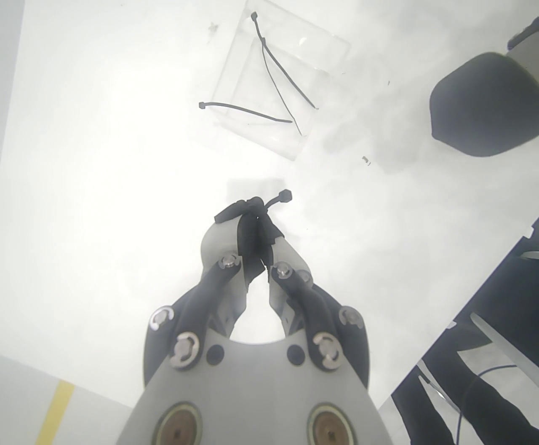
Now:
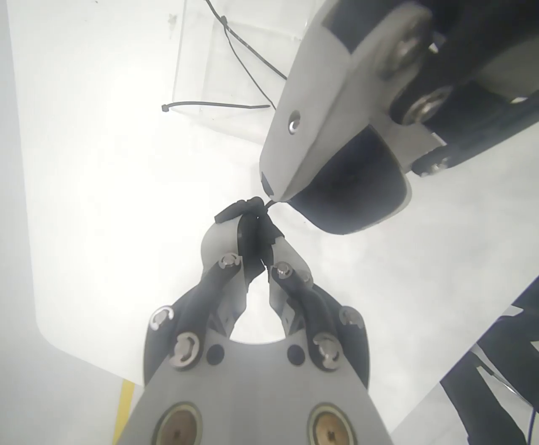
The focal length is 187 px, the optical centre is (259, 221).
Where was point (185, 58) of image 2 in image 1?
[220, 64]
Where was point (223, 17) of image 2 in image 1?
[263, 39]
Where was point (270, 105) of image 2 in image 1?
[293, 121]
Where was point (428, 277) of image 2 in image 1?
[403, 285]
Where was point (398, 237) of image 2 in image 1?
[384, 249]
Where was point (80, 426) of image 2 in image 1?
out of view
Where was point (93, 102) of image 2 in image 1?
[113, 83]
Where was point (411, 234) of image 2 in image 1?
[393, 248]
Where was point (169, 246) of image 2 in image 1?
[169, 239]
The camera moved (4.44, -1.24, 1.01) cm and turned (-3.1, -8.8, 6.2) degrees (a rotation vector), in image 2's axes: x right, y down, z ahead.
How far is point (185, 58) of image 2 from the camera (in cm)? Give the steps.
In image 1: (220, 64)
Lens distortion: small
Corrected for the turn = (220, 64) rotated by (3.1, 8.8, -6.2) degrees = (231, 54)
Shift in x = 231 - 185 = 46 px
Pixels from centre = 231 - 259 = -28 px
Depth = (focal length * move right - pixels from centre * move ahead) / shift = (187 * 4.44 - (-28) * 1.01) / 46 = (830.28 - (-28.28)) / 46 = 858.56 / 46 = 18.7 cm
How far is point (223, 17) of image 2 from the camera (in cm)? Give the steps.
In image 1: (263, 39)
Lens distortion: small
Corrected for the turn = (263, 39) rotated by (3.1, 8.8, -6.2) degrees = (271, 16)
Shift in x = 271 - 223 = 48 px
Pixels from centre = 271 - 259 = 12 px
Depth = (focal length * move right - pixels from centre * move ahead) / shift = (187 * 4.44 - 12 * 1.01) / 48 = (830.28 - 12.12) / 48 = 818.16 / 48 = 17.0 cm
